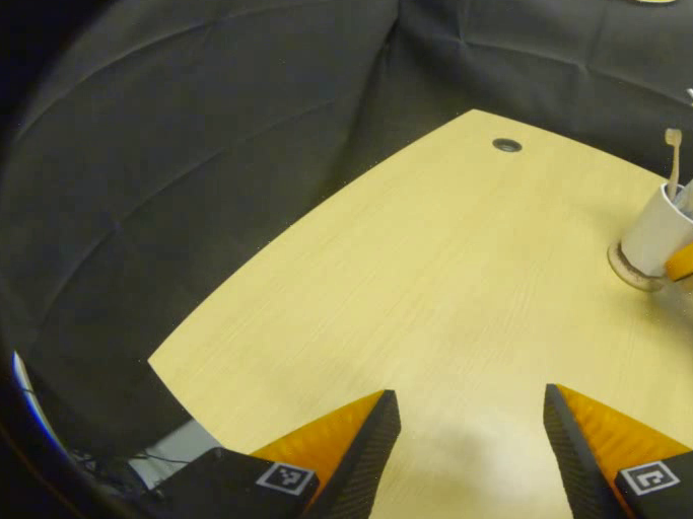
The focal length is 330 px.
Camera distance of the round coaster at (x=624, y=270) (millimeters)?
~324 millimetres
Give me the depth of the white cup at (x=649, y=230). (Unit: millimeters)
~266 millimetres
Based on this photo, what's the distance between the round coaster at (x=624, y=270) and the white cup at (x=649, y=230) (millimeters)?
~84 millimetres
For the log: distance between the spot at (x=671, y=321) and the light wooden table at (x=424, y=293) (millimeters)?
~355 millimetres
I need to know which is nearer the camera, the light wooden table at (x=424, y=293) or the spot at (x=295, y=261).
The light wooden table at (x=424, y=293)
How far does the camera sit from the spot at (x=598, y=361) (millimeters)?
~272 millimetres
